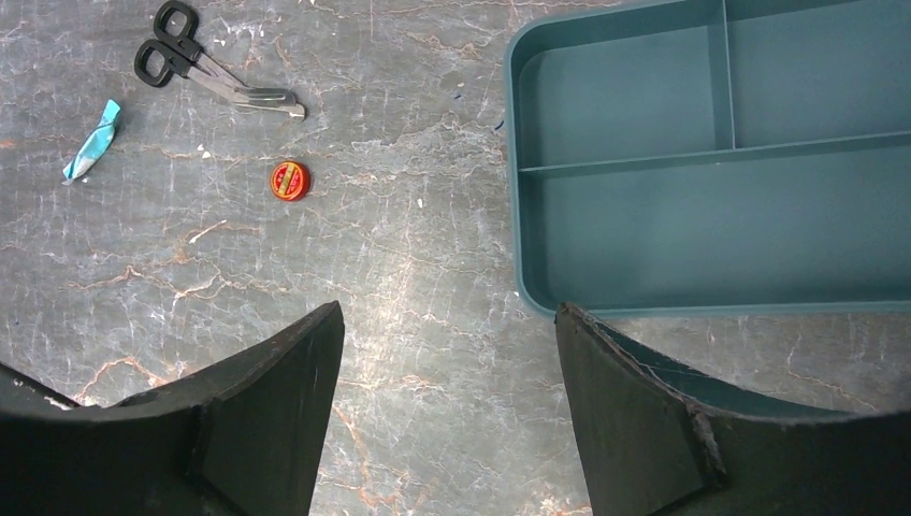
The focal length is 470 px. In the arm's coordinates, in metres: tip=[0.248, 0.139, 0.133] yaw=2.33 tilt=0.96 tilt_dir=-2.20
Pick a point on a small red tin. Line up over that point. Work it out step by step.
Small red tin: pixel (288, 178)
Spot straight below the gripper: (502, 299)
Gap right in the image ≈ -0.136 m
Gap up in the image ≈ 0.076 m
Image right, in the arm's axes = (cos(yaw), sin(yaw)) = (cos(2.33), sin(2.33)) = (-0.688, 0.725)
Image up, in the arm's axes = (-sin(yaw), cos(yaw)) = (-0.725, -0.688)
Move = gap right × image right + gap up × image up = -0.136 × (-0.688, 0.725) + 0.076 × (-0.725, -0.688) = (0.038, -0.151) m
Goal = tip + move = (0.248, 0.139) + (0.038, -0.151) = (0.286, -0.012) m
Length of the move = √(0.038² + (-0.151)²) = 0.156 m
Lined up before moving (within 0.02 m)? 0.156 ≥ 0.02, so no
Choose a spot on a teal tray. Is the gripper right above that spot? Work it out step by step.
Teal tray: pixel (709, 162)
Spot straight below the gripper: (502, 299)
Gap right in the image ≈ 0.109 m
Gap up in the image ≈ 0.073 m
Image right, in the arm's axes = (cos(yaw), sin(yaw)) = (cos(2.33), sin(2.33)) = (-0.688, 0.725)
Image up, in the arm's axes = (-sin(yaw), cos(yaw)) = (-0.725, -0.688)
Move = gap right × image right + gap up × image up = 0.109 × (-0.688, 0.725) + 0.073 × (-0.725, -0.688) = (-0.128, 0.029) m
Goal = tip + move = (0.248, 0.139) + (-0.128, 0.029) = (0.120, 0.168) m
Length of the move = √((-0.128)² + 0.029²) = 0.131 m
Lined up (within 0.02 m)? 0.131 ≥ 0.02, so no
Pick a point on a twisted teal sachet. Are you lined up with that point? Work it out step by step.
Twisted teal sachet: pixel (94, 138)
Spot straight below the gripper: (502, 299)
Gap right in the image ≈ -0.297 m
Gap up in the image ≈ 0.114 m
Image right, in the arm's axes = (cos(yaw), sin(yaw)) = (cos(2.33), sin(2.33)) = (-0.688, 0.725)
Image up, in the arm's axes = (-sin(yaw), cos(yaw)) = (-0.725, -0.688)
Move = gap right × image right + gap up × image up = -0.297 × (-0.688, 0.725) + 0.114 × (-0.725, -0.688) = (0.122, -0.294) m
Goal = tip + move = (0.248, 0.139) + (0.122, -0.294) = (0.370, -0.155) m
Length of the move = √(0.122² + (-0.294)²) = 0.318 m
Lined up (within 0.02 m)? 0.318 ≥ 0.02, so no
